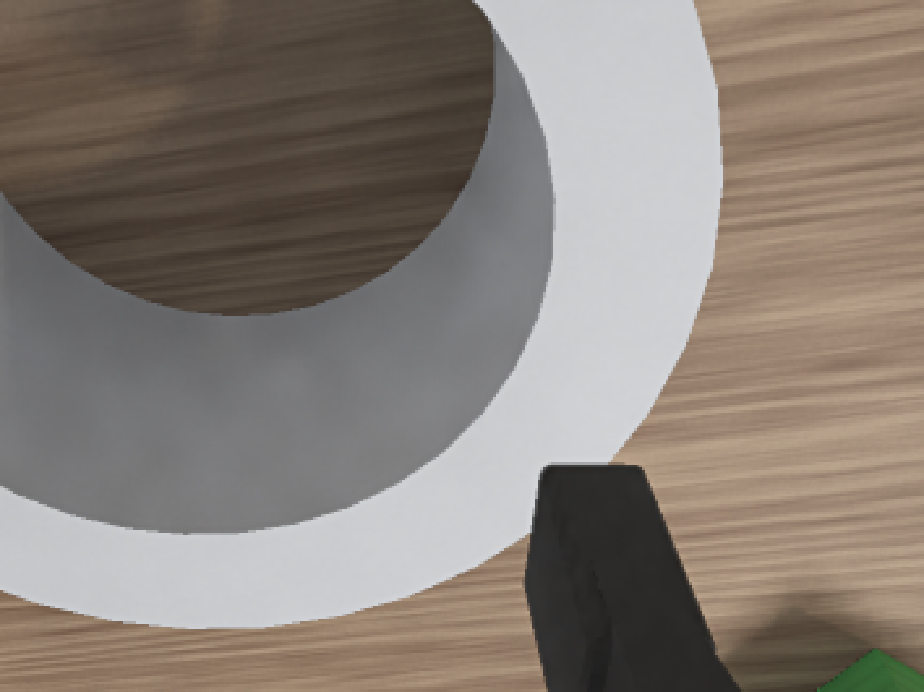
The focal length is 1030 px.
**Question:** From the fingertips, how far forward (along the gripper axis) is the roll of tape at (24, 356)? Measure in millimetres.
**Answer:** 40 mm.

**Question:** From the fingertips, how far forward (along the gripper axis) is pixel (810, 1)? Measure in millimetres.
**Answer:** 63 mm.

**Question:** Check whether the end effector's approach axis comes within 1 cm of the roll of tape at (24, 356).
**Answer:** No.

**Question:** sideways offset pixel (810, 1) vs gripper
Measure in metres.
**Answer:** 0.085 m right.

